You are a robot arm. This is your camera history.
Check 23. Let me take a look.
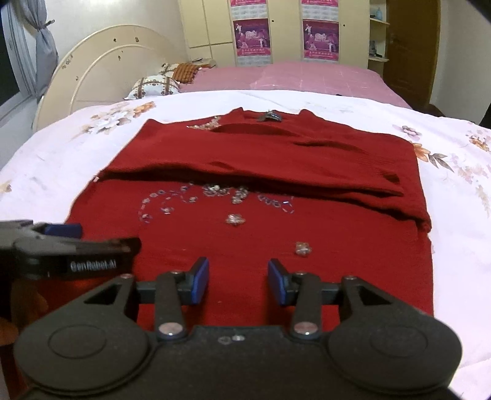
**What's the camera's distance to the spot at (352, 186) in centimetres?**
21.0 centimeters.

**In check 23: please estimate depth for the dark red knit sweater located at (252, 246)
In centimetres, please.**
19.2 centimeters.

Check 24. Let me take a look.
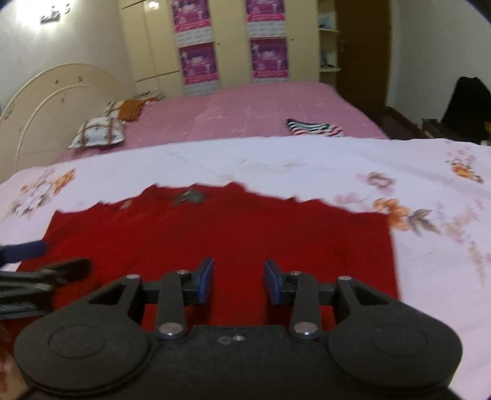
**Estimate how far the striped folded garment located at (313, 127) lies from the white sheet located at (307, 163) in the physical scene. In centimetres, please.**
69.9 centimeters.

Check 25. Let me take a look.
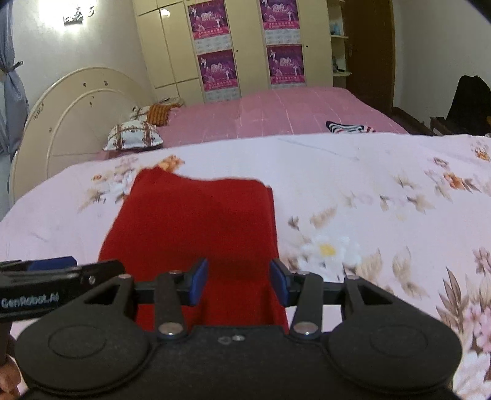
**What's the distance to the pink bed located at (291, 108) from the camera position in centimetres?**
133.5 centimeters.

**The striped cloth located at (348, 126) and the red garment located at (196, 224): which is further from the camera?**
The striped cloth.

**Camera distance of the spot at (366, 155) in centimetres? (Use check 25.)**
39.1 centimeters.

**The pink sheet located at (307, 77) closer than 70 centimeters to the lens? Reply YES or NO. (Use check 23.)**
NO.

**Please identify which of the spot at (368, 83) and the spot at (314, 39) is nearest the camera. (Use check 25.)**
The spot at (314, 39).

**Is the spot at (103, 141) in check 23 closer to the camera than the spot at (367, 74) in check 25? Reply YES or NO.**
YES.

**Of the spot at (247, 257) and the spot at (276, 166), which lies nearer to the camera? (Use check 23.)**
The spot at (247, 257).

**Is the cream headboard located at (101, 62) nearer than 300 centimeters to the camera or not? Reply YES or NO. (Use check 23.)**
YES.

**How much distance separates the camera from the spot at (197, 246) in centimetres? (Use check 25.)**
23.0 centimeters.

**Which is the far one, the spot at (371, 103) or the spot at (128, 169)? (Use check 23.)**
The spot at (371, 103).

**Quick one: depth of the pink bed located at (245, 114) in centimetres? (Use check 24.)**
113.9 centimeters.

